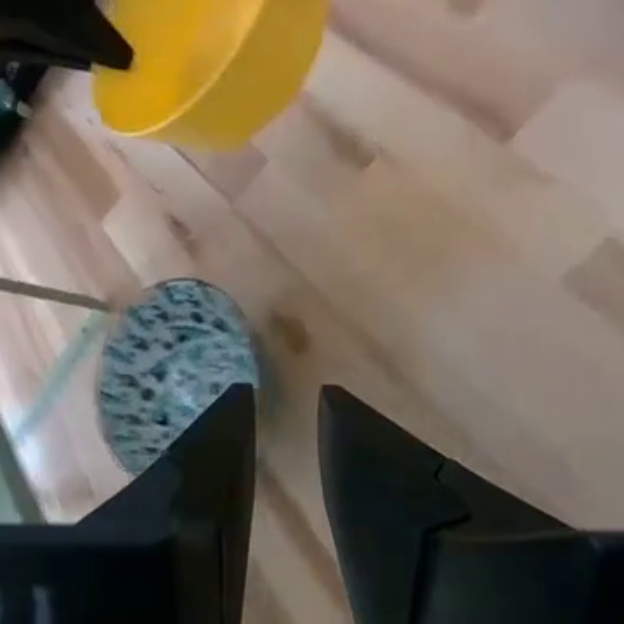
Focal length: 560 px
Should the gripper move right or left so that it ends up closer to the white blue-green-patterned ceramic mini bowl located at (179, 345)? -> Left.
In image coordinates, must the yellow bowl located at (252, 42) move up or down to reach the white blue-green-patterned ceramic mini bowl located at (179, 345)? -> Down.
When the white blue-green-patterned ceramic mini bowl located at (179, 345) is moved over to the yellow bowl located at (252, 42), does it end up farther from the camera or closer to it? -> Closer.
